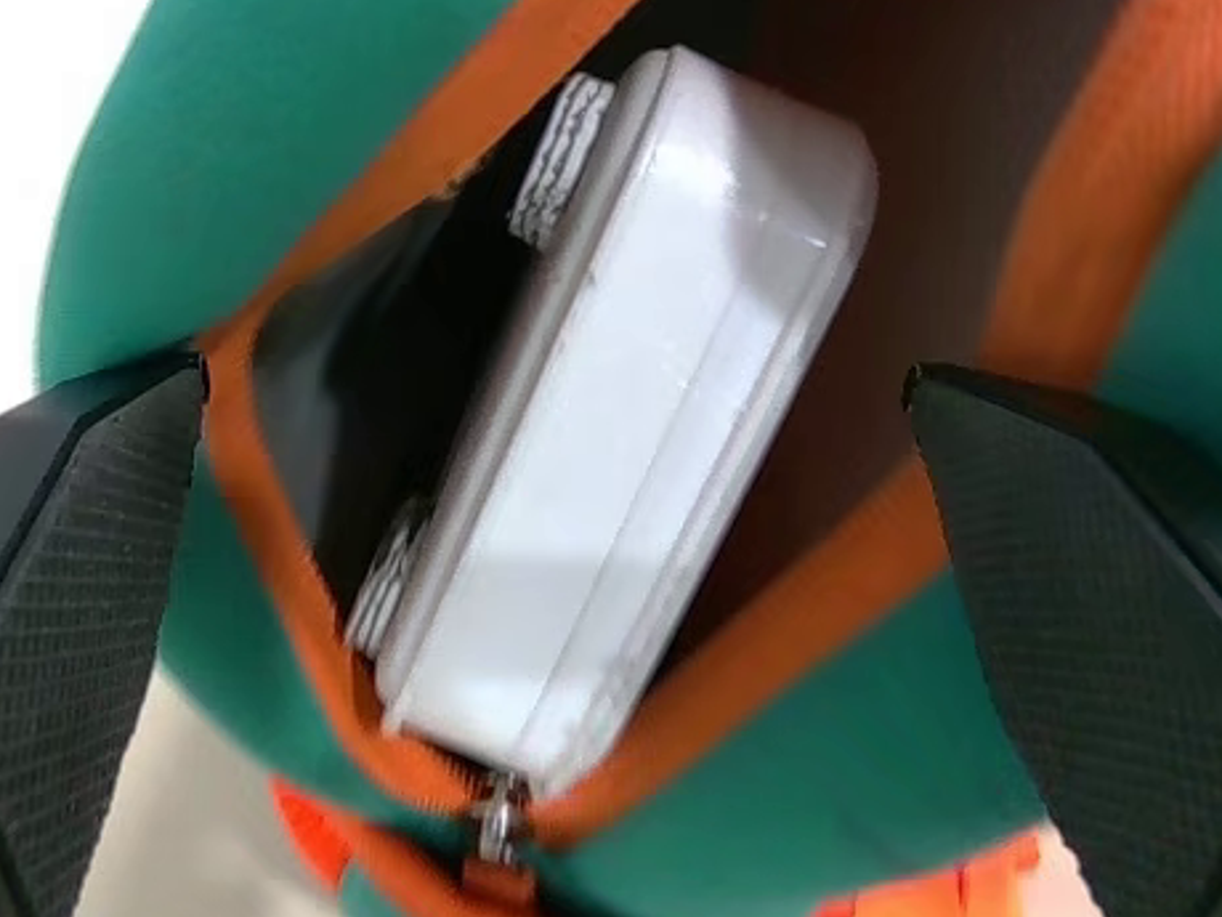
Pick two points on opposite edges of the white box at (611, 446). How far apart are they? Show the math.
Actual size ≈ 7.8 cm
Edge pixels: (468, 755), (774, 94)
Size in pixels = sqrt((774 - 468)^2 + (755 - 94)^2) = 728 px
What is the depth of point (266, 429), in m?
0.12
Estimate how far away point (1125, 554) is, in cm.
6.9
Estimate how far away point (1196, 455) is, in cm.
7.6
